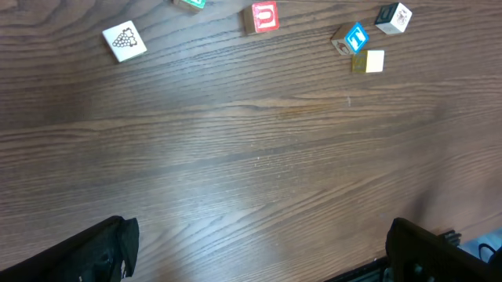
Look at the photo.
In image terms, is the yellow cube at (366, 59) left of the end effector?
No.
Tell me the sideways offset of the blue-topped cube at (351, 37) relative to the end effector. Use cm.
right by 13.3
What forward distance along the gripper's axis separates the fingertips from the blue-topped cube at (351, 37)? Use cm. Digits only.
29.3
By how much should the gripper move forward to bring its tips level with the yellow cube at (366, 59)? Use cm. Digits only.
30.0
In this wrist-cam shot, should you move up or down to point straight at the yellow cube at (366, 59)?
up
